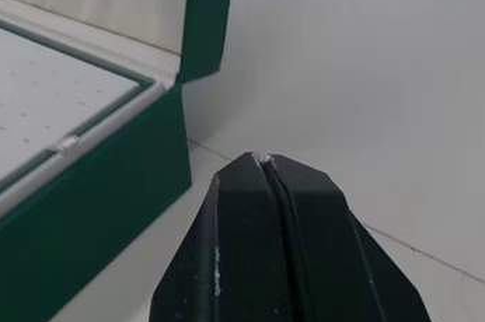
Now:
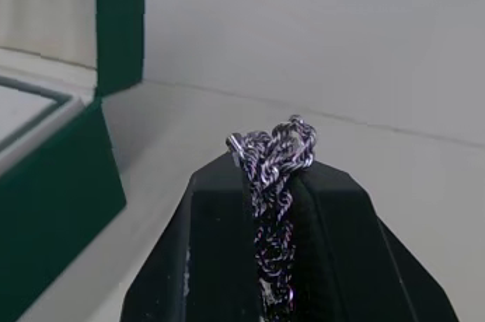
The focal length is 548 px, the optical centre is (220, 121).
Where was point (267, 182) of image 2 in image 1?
moved
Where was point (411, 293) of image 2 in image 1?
on the gripper
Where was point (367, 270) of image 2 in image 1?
on the gripper
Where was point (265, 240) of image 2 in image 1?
on the gripper
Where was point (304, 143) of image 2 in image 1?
moved
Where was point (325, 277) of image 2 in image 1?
on the gripper
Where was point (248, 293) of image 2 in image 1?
on the gripper
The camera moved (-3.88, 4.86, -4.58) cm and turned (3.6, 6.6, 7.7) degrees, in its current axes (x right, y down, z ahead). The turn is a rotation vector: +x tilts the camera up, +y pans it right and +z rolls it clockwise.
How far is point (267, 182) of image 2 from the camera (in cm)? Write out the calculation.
Same point in image 1: it moved, so can't triangulate
Depth ≈ 8.4 cm
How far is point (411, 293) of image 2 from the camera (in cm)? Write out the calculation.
Same point in image 1: it moves with the camera, so can't triangulate
Depth ≈ 6.5 cm
